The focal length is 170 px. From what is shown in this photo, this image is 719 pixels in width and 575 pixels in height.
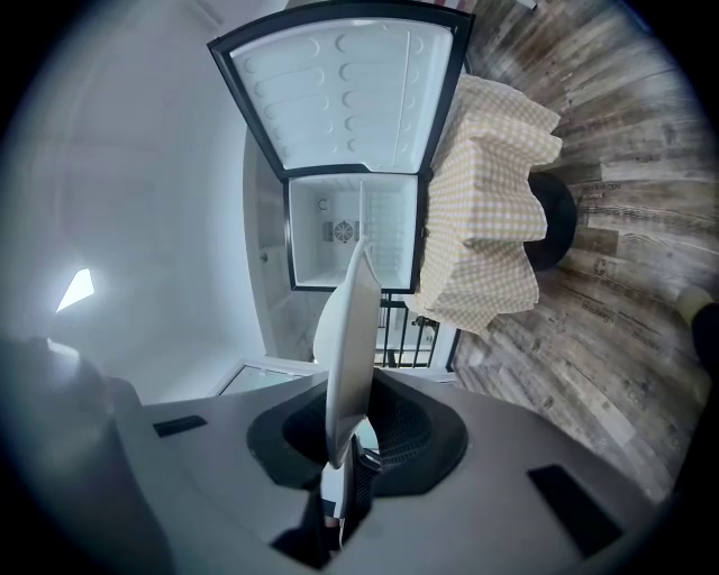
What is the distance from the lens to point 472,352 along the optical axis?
1.324 metres

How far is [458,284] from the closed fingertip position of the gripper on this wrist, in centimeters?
38.2

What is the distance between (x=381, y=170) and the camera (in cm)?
38.4

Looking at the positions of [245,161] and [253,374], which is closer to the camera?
[245,161]

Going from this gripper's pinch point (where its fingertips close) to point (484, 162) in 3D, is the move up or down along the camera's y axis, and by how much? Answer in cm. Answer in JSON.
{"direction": "up", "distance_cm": 29.4}

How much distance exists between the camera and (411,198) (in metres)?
0.511

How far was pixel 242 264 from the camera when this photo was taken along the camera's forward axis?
5.011ft

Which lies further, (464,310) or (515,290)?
(464,310)

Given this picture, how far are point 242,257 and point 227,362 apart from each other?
3.988 feet

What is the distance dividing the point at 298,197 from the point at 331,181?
0.435 feet

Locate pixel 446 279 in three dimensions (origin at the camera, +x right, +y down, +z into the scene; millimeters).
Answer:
(215, -24, 396)

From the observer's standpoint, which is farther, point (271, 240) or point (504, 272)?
point (271, 240)

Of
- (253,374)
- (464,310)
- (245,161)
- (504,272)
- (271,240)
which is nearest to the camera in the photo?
(504,272)

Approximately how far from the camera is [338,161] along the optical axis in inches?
15.84

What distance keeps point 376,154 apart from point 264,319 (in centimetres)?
197.2

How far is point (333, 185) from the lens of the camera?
1.888ft

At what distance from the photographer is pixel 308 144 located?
1.151 feet

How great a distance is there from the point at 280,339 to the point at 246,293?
1046 mm

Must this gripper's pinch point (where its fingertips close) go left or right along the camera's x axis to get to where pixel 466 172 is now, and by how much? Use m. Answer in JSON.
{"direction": "right", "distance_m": 0.220}

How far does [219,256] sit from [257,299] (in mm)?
646

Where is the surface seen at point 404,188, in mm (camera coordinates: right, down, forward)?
(169, -377, 574)

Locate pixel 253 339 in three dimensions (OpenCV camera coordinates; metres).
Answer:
(-1.276, 0.611, 1.810)

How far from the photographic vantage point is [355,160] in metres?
0.397

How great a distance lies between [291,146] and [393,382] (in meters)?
0.538

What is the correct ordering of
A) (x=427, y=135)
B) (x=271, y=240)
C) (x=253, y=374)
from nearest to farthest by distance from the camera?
1. (x=427, y=135)
2. (x=253, y=374)
3. (x=271, y=240)

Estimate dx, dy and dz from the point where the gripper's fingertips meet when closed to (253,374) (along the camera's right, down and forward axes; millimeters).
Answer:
(-1160, 888, 1473)

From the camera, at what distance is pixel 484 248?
324 millimetres
